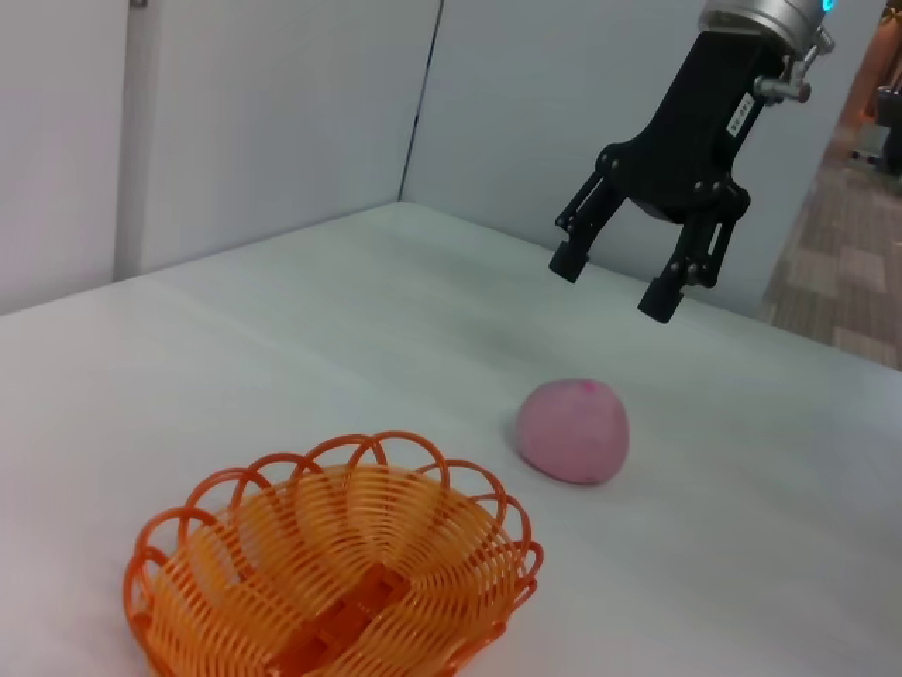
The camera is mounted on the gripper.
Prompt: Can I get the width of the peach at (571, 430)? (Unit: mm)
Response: 65

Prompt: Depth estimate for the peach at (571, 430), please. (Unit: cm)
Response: 46.2

